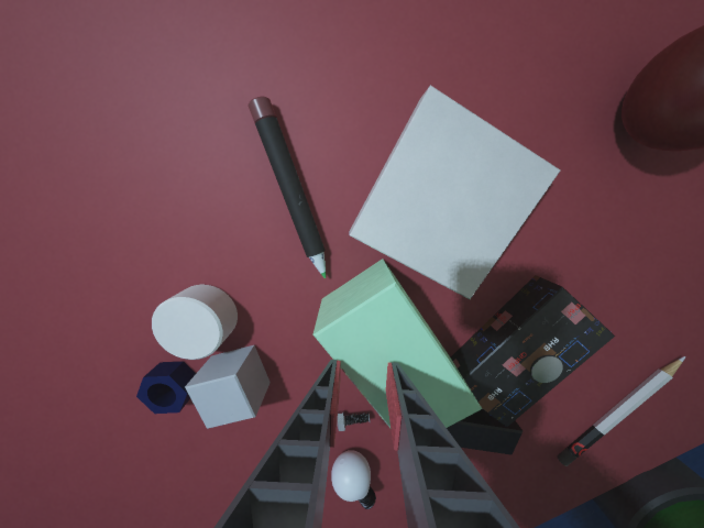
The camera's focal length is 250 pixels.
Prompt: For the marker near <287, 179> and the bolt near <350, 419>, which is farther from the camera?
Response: bolt

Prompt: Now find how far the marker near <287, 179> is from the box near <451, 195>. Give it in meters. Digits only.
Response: 0.10

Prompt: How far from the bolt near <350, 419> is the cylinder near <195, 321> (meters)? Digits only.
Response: 0.14

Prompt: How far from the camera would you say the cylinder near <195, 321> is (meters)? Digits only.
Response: 0.16

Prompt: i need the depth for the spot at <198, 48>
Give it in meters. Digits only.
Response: 0.14

